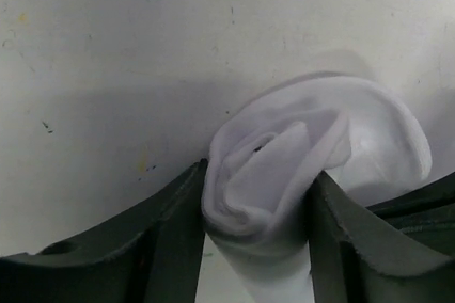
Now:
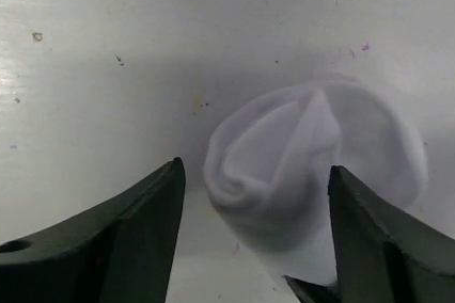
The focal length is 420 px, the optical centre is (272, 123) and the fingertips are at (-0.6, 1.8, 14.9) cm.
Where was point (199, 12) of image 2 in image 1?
[142, 64]
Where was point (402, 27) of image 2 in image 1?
[345, 66]
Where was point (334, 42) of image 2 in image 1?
[285, 85]
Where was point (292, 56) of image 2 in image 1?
[243, 105]
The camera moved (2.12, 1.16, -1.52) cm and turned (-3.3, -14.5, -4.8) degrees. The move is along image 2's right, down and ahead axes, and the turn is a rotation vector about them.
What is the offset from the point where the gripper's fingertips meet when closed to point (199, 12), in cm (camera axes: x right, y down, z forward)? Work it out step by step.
In image 1: (142, 64)
Lens distortion: small
Without the rotation = (142, 64) rotated by (3.3, 14.5, 4.8) degrees = (258, 36)
Disparity in x = 258 - 199 = 59 px
Pixels from centre = 258 - 272 = -14 px
Depth = (focal length · move right - pixels from centre · move ahead) / disparity = (420 · 2.12 - (-14) · (-1.52)) / 59 = (890.4 - 21.28) / 59 = 869.12 / 59 = 14.7 cm
Right of the camera = (x - centre x) · depth / focal length = (199 - 272) · 14.7 / 420 = -2.6 cm
Down from the camera = (y - centre y) · depth / focal length = (12 - 123) · 14.7 / 420 = -3.9 cm
From the fingertips = (right, down, depth) - fingertips = (-2.6, -3.9, 14.7) - (-0.6, 1.8, 14.9) = (-2.0, -5.7, -0.2) cm
Between the fingers? no
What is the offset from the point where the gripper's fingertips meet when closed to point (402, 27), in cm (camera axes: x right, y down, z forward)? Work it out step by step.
In image 1: (345, 66)
Lens distortion: small
Without the rotation = (345, 66) rotated by (3.3, 14.5, 4.8) degrees = (470, 47)
Disparity in x = 470 - 402 = 68 px
Pixels from centre = 470 - 272 = 198 px
Depth = (focal length · move right - pixels from centre · move ahead) / disparity = (420 · 2.12 - 198 · (-1.52)) / 68 = (890.4 - (-300.96)) / 68 = 1191.36 / 68 = 17.5 cm
Right of the camera = (x - centre x) · depth / focal length = (402 - 272) · 17.5 / 420 = 5.4 cm
Down from the camera = (y - centre y) · depth / focal length = (27 - 123) · 17.5 / 420 = -4.0 cm
From the fingertips = (right, down, depth) - fingertips = (5.4, -4.0, 17.5) - (-0.6, 1.8, 14.9) = (6.0, -5.8, 2.6) cm
Between the fingers? no
